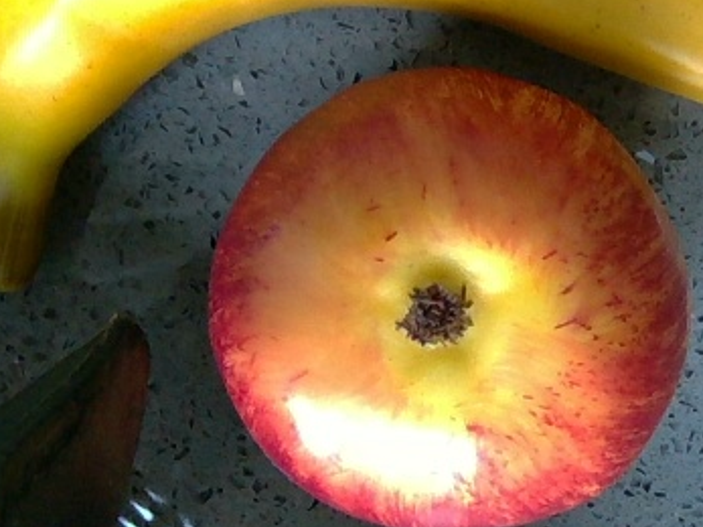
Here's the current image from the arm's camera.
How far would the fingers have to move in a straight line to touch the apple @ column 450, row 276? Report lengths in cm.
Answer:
0.9 centimeters.
